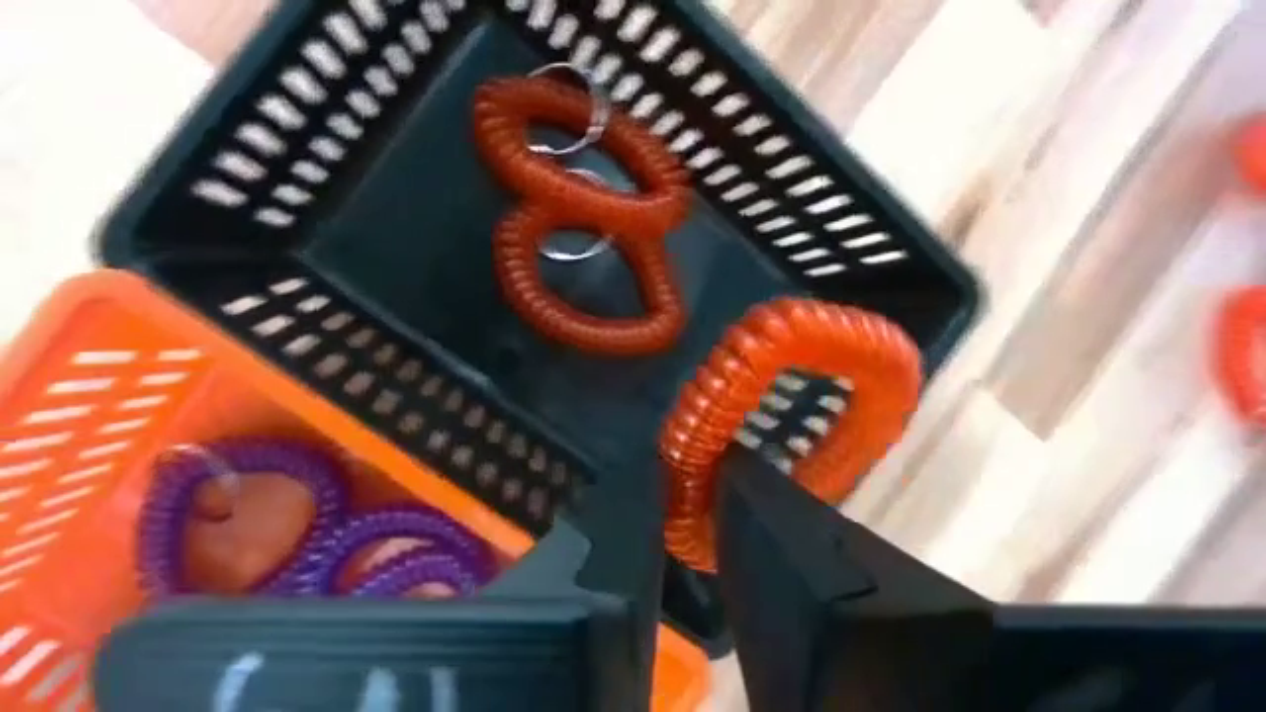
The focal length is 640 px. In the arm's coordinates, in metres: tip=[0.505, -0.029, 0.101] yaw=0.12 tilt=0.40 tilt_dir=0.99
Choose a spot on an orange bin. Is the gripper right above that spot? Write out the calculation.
Orange bin: pixel (80, 428)
Going straight down, the gripper lands at: (584, 405)
Gap right in the image ~ -0.124 m
Gap up in the image ~ 0.003 m
Image right, in the arm's axes = (cos(yaw), sin(yaw)) = (cos(0.12), sin(0.12)) = (0.993, 0.120)
Image up, in the arm's axes = (-sin(yaw), cos(yaw)) = (-0.120, 0.993)
Move = gap right * image right + gap up * image up = -0.124 * (0.993, 0.120) + 0.003 * (-0.120, 0.993) = (-0.123, -0.012) m
Target = tip + move = (0.505, -0.029) + (-0.123, -0.012) = (0.382, -0.041) m
Distance to move = sqrt((-0.123)**2 + (-0.012)**2) = 0.124 m
Lined up (within 0.02 m)? 0.124 >= 0.02, so no
